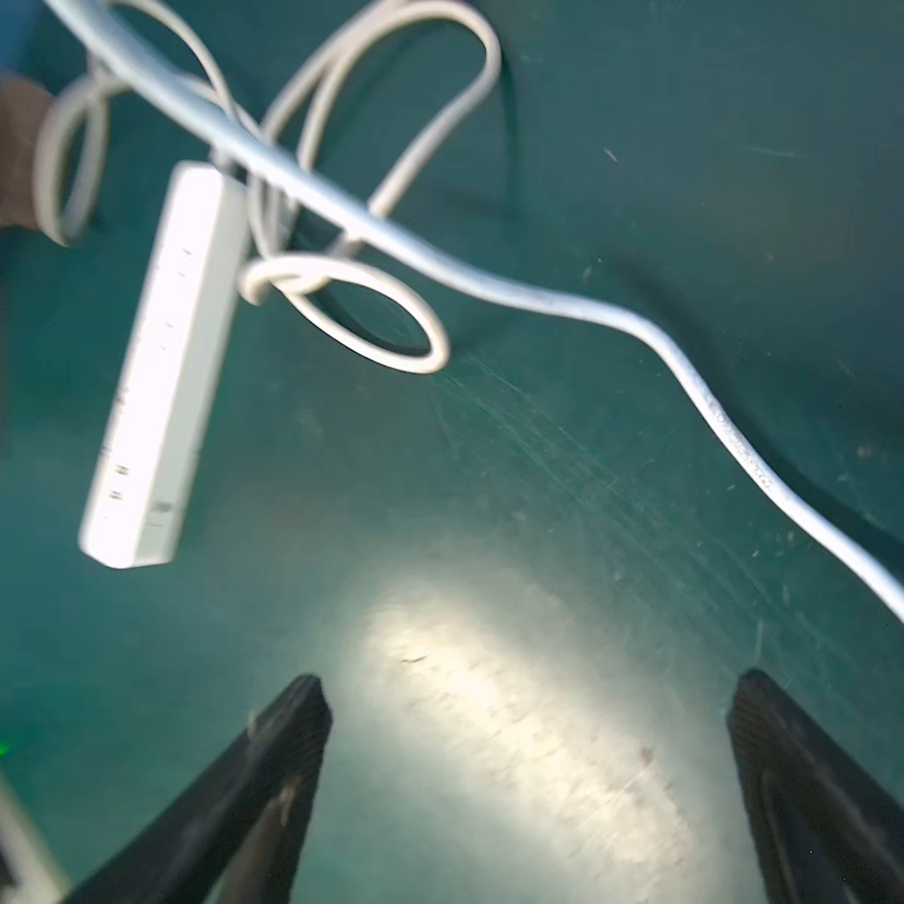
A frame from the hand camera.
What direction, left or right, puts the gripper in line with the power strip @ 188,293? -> left
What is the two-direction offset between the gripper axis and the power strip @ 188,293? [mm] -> Shift 195 mm left and 21 mm up.
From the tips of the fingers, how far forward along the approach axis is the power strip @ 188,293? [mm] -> Around 233 mm forward.
